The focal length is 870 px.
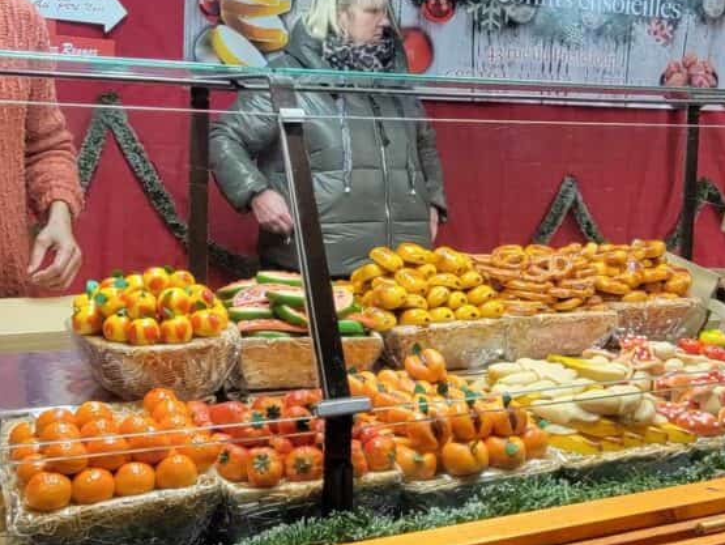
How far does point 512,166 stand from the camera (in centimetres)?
225

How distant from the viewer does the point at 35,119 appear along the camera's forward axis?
5.43ft

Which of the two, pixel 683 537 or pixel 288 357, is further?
pixel 288 357

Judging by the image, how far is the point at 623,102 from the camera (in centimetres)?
239

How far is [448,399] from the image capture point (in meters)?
1.71

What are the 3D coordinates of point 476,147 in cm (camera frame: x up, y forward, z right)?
(31, 219, 28)

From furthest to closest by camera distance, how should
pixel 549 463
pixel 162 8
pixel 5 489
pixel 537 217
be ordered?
pixel 162 8 > pixel 537 217 > pixel 549 463 > pixel 5 489

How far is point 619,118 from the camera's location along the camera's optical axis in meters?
2.44

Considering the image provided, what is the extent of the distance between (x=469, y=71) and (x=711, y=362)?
2993 mm

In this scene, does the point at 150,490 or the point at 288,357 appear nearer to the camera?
the point at 150,490

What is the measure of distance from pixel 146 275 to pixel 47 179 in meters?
0.27

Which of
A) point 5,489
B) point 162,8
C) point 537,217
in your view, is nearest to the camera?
point 5,489

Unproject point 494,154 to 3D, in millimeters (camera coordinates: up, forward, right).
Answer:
(299, 2224, 335)

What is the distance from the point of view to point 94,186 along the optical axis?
1.70 m

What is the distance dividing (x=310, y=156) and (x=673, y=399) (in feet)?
3.22

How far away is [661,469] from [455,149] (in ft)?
2.95

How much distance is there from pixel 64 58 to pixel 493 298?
3.93ft

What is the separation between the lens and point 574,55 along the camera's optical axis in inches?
195

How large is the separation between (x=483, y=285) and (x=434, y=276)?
153 millimetres

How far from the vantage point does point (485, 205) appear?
233 cm

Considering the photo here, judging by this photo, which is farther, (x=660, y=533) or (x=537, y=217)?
(x=537, y=217)

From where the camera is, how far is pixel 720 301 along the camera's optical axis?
8.79 feet

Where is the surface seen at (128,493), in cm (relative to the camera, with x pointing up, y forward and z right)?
(-34, 135, -36)
